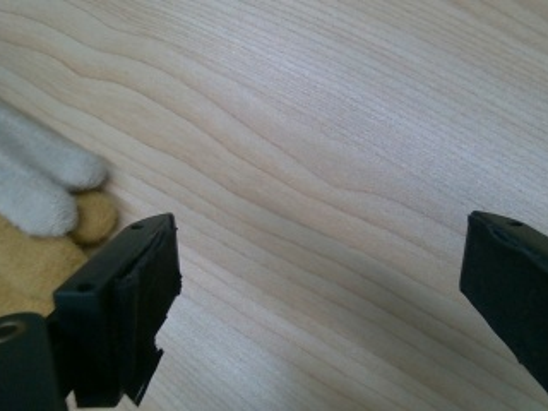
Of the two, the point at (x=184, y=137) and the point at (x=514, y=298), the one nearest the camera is the point at (x=514, y=298).
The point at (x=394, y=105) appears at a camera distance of 14.9cm.
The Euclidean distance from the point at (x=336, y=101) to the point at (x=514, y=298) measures 10.3cm.
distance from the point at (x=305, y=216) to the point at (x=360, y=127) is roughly 4.2cm
